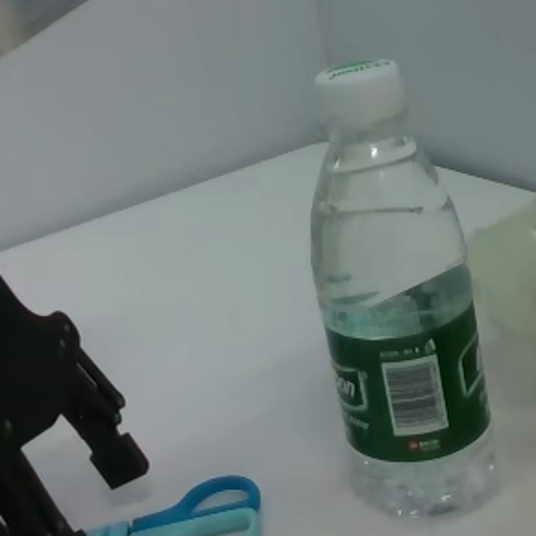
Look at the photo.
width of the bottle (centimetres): 6
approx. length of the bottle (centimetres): 18
